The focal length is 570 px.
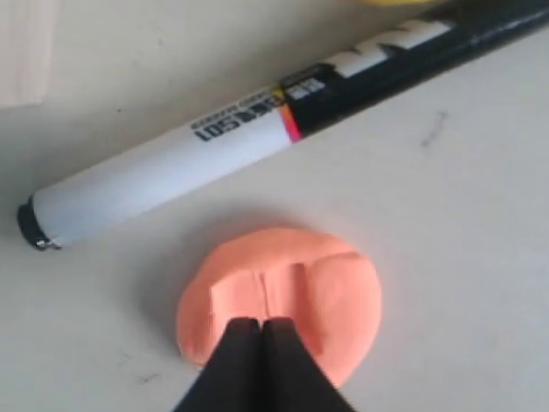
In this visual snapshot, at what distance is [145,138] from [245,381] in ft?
0.257

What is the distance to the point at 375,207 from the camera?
15.2 cm

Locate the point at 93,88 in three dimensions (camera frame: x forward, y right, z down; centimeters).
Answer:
(14.4, -4.6, -3.0)

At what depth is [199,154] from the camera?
135 mm

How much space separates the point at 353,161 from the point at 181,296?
0.060 m

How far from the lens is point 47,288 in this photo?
157 millimetres

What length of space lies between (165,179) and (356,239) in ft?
0.177

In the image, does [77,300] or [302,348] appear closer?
[302,348]

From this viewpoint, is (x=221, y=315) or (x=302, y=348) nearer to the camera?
(x=302, y=348)

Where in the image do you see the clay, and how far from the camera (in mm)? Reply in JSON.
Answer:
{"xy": [322, 288], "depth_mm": 143}

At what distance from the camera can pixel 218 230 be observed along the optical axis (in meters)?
0.154

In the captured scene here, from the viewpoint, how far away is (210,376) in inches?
3.58

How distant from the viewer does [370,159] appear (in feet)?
0.490

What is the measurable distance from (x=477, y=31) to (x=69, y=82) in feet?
0.322

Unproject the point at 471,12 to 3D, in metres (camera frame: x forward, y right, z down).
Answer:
(0.129, 0.044, -0.043)

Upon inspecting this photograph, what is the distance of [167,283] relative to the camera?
0.516 feet

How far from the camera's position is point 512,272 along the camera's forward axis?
15.7cm

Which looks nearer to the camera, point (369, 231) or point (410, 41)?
point (410, 41)
